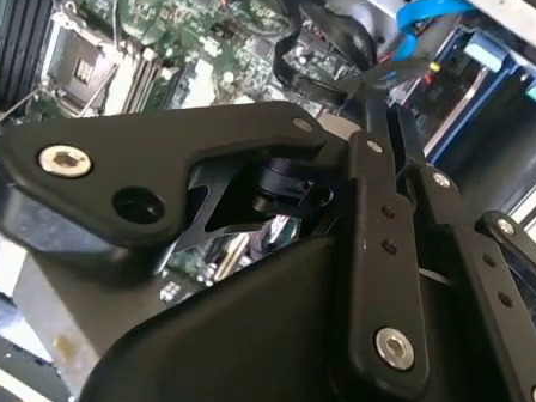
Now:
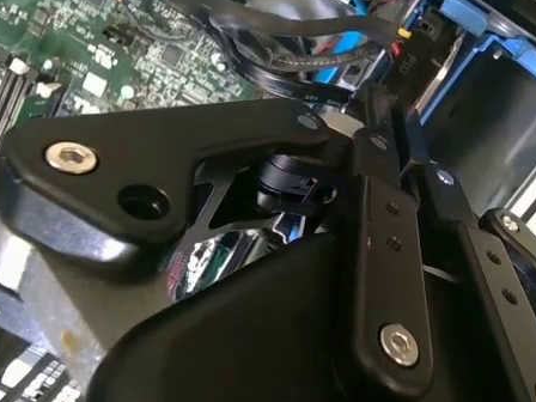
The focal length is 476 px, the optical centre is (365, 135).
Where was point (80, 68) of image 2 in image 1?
[193, 56]
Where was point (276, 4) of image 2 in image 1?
[352, 4]
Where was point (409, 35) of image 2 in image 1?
[438, 69]
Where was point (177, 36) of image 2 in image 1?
[269, 32]
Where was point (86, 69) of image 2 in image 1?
[198, 57]
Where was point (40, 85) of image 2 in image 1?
[163, 69]
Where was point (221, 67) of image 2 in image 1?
[304, 60]
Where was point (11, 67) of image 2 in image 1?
[144, 54]
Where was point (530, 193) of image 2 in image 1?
[533, 200]
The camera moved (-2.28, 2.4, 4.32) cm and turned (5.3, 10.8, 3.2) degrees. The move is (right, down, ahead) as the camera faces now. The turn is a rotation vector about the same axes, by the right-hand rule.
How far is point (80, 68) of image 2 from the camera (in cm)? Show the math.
Same point in image 1: (193, 56)
Lens distortion: small
With the camera's turn undone = (193, 56) rotated by (-5.3, -10.8, -3.2) degrees = (82, 109)
Disparity in y = 109 - 68 = 41 px
Pixels from centre = 109 - 135 = -26 px
Depth = (focal length * move down - pixels from centre * move ahead) / disparity = (476 * 2.4 - (-26) * 4.32) / 41 = (1142.4 - (-112.32)) / 41 = 1254.72 / 41 = 30.6 cm
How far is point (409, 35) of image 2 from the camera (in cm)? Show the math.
Same point in image 1: (438, 69)
Lens distortion: small
With the camera's turn undone = (438, 69) rotated by (-5.3, -10.8, -3.2) degrees = (345, 113)
Disparity in y = 113 - 35 = 78 px
Pixels from centre = 113 - 135 = -22 px
Depth = (focal length * move down - pixels from centre * move ahead) / disparity = (476 * 2.4 - (-22) * 4.32) / 78 = (1142.4 - (-95.04)) / 78 = 1237.44 / 78 = 15.9 cm
